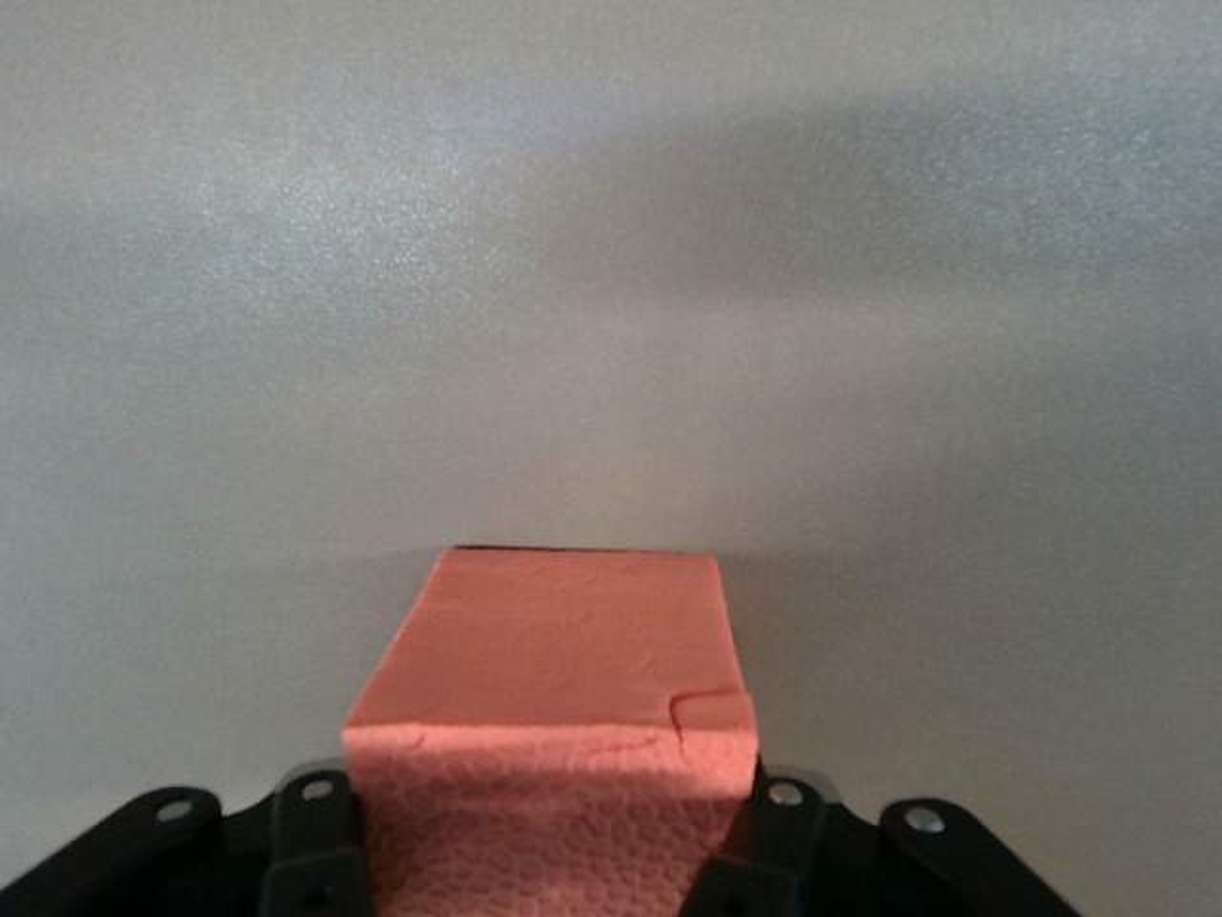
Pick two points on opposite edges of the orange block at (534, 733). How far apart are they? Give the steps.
Physical size ≈ 5.9 cm
Opposite edges: (344, 733), (755, 733)
Size in pixels = 755 - 344 = 411 px
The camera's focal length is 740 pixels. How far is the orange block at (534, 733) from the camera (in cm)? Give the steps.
Distance from the camera = focal length · physical size / size in pixels = 740 · 5.9 / 411 = 10.6 cm
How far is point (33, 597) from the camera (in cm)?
17.6
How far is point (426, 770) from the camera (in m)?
0.108
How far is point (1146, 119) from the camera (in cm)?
12.8
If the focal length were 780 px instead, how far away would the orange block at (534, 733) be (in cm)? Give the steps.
Distance from the camera = focal length · physical size / size in pixels = 780 · 5.9 / 411 = 11.2 cm
